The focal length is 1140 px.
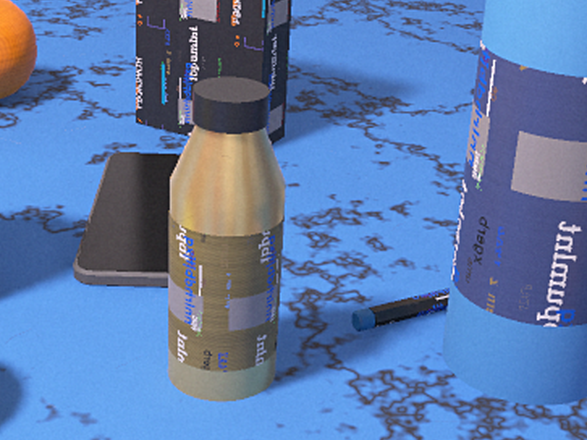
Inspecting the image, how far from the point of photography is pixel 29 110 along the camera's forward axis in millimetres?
778

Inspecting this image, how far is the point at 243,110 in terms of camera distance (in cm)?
43.9

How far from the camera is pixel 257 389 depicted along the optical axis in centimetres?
49.0

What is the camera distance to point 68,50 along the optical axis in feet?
2.95

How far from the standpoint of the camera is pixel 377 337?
0.54m

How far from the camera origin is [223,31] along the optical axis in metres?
0.71

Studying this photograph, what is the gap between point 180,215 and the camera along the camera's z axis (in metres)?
0.46

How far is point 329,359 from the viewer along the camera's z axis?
0.52 metres
